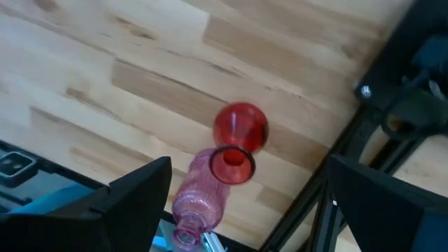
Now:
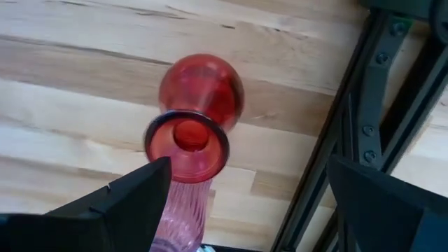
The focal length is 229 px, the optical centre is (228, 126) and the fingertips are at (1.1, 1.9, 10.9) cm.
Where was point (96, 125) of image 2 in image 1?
[162, 128]
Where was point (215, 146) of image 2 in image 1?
[247, 166]
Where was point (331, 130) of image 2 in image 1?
[323, 171]
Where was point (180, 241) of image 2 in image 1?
[208, 217]
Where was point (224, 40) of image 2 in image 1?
[263, 96]
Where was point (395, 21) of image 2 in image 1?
[374, 113]
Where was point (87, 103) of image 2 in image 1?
[161, 113]
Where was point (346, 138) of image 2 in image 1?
[329, 182]
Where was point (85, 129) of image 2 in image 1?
[152, 128]
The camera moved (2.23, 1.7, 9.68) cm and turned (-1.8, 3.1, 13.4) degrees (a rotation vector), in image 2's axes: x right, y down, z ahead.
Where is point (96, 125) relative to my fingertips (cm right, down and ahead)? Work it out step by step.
Same point in image 1: (162, 128)
Lens distortion: small
With the camera's turn undone = (162, 128) rotated by (1.8, -3.1, -13.4) degrees = (150, 138)
Disparity in x = 150 - 96 = 54 px
Pixels from centre = 150 - 228 = -78 px
Depth = (focal length * move right - pixels from centre * move ahead) / disparity = (229 * 2.23 - (-78) * 9.68) / 54 = (510.67 - (-755.04)) / 54 = 1265.71 / 54 = 23.4 cm
Right of the camera ~ -13.6 cm
Down from the camera ~ -0.1 cm
Offset = (right, down, depth) - fingertips = (-13.6, -0.1, 23.4) - (1.1, 1.9, 10.9) = (-14.7, -2.0, 12.5) cm
Between the fingers? no
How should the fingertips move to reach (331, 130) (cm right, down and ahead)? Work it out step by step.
Same point in image 1: (323, 171)
Lens distortion: small
With the camera's turn undone = (323, 171) rotated by (1.8, -3.1, -13.4) degrees = (315, 142)
Disparity in x = 315 - 331 = -16 px
Pixels from centre = 315 - 228 = 87 px
Depth = (focal length * move right - pixels from centre * move ahead) / disparity = (229 * 2.23 - 87 * 9.68) / (-16) = (510.67 - 842.16) / (-16) = -331.49 / (-16) = 20.7 cm
Right of the camera = (x - centre x) * depth / focal length = (331 - 228) * 20.7 / 229 = 9.3 cm
Down from the camera = (y - centre y) * depth / focal length = (130 - 126) * 20.7 / 229 = 0.4 cm
Offset = (right, down, depth) - fingertips = (9.3, 0.4, 20.7) - (1.1, 1.9, 10.9) = (8.2, -1.5, 9.8) cm
Between the fingers? no
